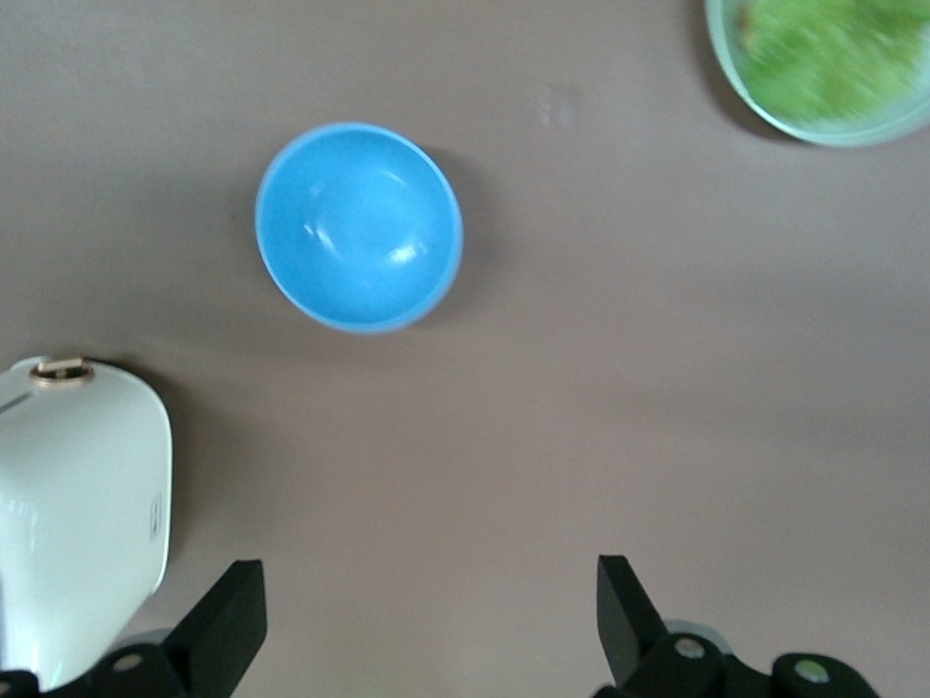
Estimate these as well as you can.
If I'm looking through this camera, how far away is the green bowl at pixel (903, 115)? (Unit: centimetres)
37.5

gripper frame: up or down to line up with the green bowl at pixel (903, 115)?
up

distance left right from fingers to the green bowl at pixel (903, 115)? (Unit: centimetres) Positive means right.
30.0

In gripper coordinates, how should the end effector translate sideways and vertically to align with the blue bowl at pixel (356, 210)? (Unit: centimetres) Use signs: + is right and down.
-7.3, -14.7

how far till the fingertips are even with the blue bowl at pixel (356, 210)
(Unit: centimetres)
26.4

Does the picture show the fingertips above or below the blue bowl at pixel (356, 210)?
below

